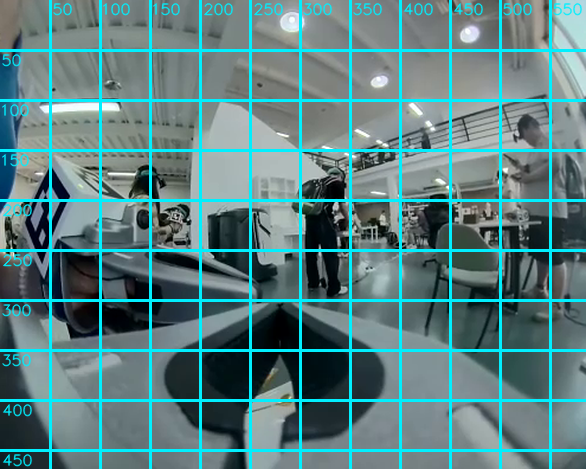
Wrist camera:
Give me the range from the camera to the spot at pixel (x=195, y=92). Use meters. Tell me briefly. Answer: Around 1.72 m.
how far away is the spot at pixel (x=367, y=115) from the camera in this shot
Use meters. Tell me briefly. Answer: Estimated at 5.37 m.
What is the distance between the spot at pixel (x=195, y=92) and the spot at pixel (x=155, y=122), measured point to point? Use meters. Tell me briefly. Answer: approx 1.10 m
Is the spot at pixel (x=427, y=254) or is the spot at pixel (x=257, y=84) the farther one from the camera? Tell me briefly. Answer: The farther one is the spot at pixel (x=257, y=84).
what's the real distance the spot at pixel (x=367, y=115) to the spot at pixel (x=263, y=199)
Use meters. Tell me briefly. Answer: Roughly 5.12 m in a straight line.
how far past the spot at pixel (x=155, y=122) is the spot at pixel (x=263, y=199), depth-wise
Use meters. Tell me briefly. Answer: My estimate is 1.55 m.
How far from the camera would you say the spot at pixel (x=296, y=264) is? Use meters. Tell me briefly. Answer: Depth: 3.56 m.
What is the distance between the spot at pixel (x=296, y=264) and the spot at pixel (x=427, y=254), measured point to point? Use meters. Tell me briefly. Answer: The distance is about 2.97 m.
